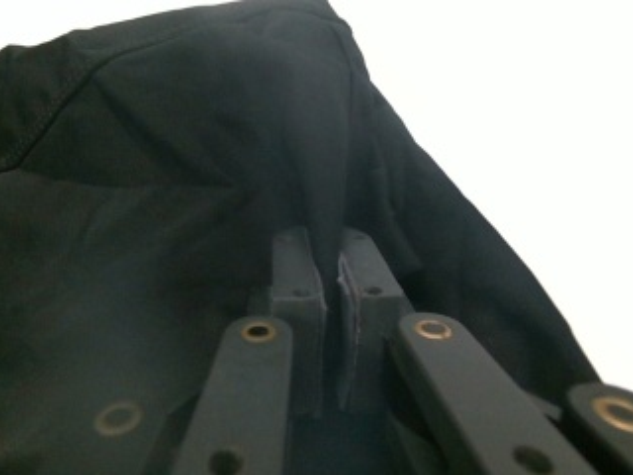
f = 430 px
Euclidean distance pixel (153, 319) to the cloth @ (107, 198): 5 cm
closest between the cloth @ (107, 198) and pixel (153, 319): pixel (153, 319)
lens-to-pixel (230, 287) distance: 11 cm
